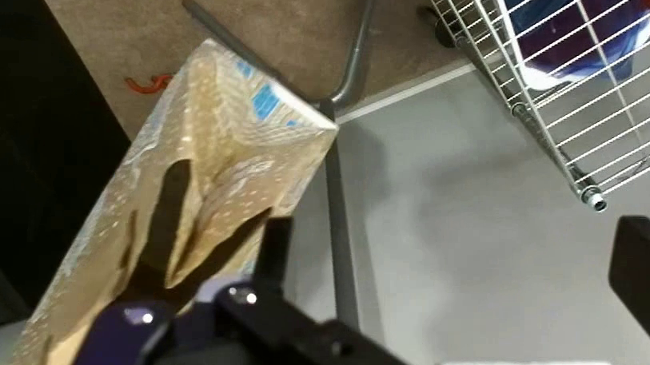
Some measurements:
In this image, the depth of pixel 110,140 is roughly 1.65 meters.
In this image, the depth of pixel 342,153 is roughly 1.49 meters.
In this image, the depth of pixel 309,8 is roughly 1.59 meters.
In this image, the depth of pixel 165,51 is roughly 1.64 meters.
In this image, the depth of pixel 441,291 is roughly 0.90 meters.
